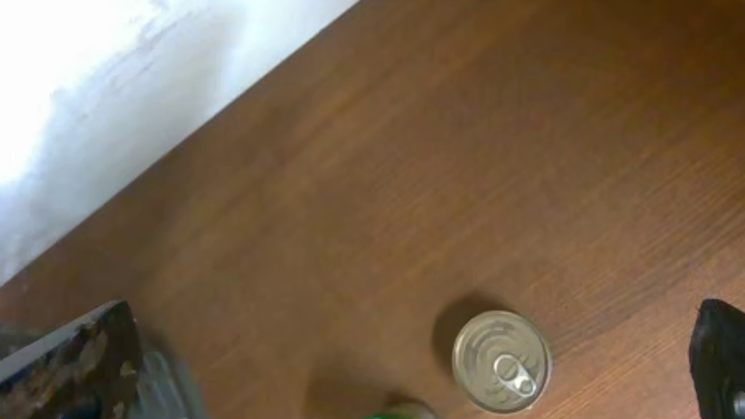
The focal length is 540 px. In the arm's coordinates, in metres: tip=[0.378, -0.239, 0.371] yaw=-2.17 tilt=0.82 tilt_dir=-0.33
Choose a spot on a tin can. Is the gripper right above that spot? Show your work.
Tin can: pixel (502, 359)
Spot straight below the gripper: (548, 331)
Gap right in the picture ≈ -0.035 m
Gap up in the picture ≈ -0.020 m
Picture right, in the arm's axes = (cos(yaw), sin(yaw)) = (cos(-2.17), sin(-2.17)) = (-0.564, -0.826)
Picture up, in the arm's axes = (-sin(yaw), cos(yaw)) = (0.826, -0.564)
Move = gap right * picture right + gap up * picture up = -0.035 * (-0.564, -0.826) + (-0.020) * (0.826, -0.564) = (0.003, 0.040) m
New position = tip + move = (0.378, -0.239) + (0.003, 0.040) = (0.381, -0.199) m
Length of the move = sqrt(0.003^2 + 0.040^2) = 0.040 m
Lined up (within 0.02 m)? 0.040 >= 0.02, so no
